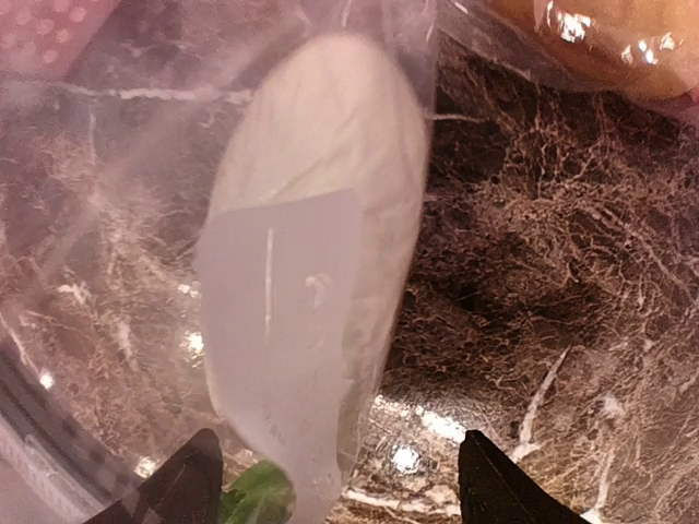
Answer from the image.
Of the surface at 87,481 and the surface at 629,381, the more distant from the viewpoint is the surface at 87,481.
The camera sees the surface at 56,368 at a depth of 7.2 inches.
The vector from the surface at 87,481 to the surface at 525,221 has a length of 11.8 inches.
